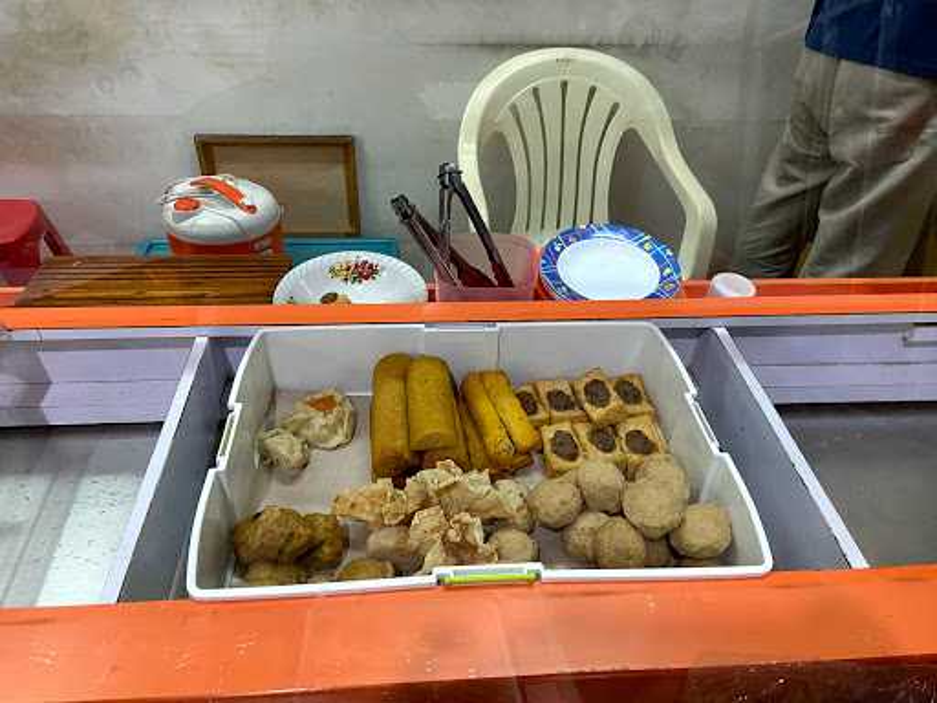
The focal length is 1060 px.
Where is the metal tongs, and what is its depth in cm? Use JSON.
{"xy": [443, 235], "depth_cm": 123.4}
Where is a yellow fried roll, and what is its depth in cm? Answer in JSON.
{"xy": [390, 418], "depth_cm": 111.2}
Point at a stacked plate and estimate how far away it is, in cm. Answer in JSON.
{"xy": [608, 264], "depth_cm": 135.0}
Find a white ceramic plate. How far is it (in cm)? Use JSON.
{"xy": [352, 279], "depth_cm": 131.0}
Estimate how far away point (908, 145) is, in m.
1.57
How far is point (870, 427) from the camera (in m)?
1.22
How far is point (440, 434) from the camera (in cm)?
108.9
